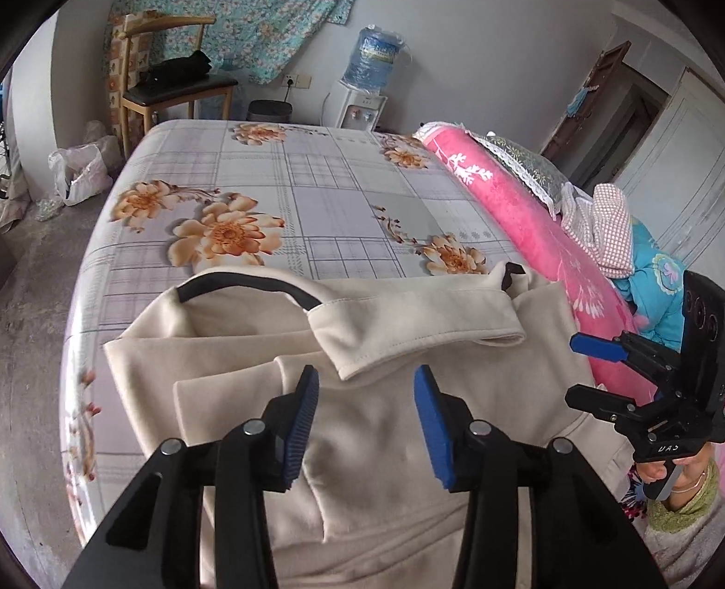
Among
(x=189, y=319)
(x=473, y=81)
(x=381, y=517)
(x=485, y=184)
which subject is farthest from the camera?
(x=473, y=81)

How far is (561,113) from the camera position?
187.1 centimetres

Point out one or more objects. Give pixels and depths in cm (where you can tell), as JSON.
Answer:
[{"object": "rolled pink blanket", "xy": [515, 216], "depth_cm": 47.1}, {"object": "water dispenser", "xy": [367, 87]}, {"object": "wooden chair", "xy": [176, 91]}, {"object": "sleeve", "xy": [409, 323], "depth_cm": 20.2}]

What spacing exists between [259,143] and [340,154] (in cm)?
13.5

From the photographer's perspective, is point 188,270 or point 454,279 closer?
point 188,270

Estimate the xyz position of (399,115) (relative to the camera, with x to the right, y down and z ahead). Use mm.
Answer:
(257, -1244, 1686)

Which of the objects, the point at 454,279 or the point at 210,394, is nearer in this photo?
the point at 210,394

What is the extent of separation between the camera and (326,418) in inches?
6.72

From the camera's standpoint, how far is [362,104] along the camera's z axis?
1.36 meters

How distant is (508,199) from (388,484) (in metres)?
0.53

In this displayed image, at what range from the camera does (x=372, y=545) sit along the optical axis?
124 millimetres

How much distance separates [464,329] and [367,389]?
0.293ft

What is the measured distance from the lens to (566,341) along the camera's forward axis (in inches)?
11.45

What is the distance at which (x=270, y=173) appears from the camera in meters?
0.34

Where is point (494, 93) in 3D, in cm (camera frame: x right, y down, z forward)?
(103.3, -159.7, 165.6)

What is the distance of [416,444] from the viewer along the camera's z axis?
0.19m

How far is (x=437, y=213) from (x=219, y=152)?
34.2 cm

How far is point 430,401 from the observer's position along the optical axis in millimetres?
92
